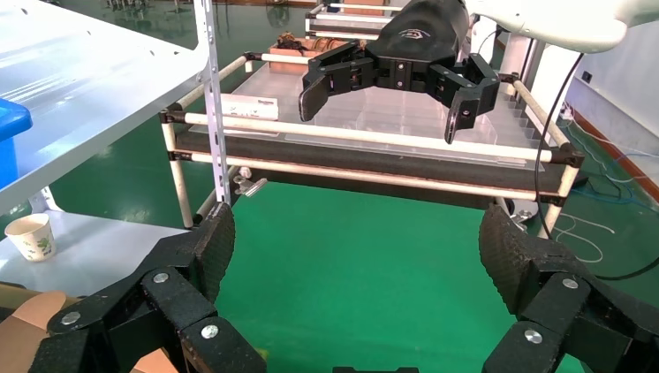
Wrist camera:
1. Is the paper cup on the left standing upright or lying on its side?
Standing upright
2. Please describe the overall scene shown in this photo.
The photo shows an indoor workspace with a green floor, viewed from between two black gripper fingers. A metal shelving unit holding a paper cup and a blue object stands on the left, and a frame of pale tubes with black joints stands ahead. Another black gripper on a white robot arm extends into view at the top, and cables lie on the floor to the right.
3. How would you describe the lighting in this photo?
The scene is brightly lit, with the pale shelf surface at the upper left appearing nearly washed out.
4. Work out how far the point at (370, 146) is from the camera's viewpoint. [millimetres] No need to be exact. Tell me briefly.
Estimated at 1020 millimeters.
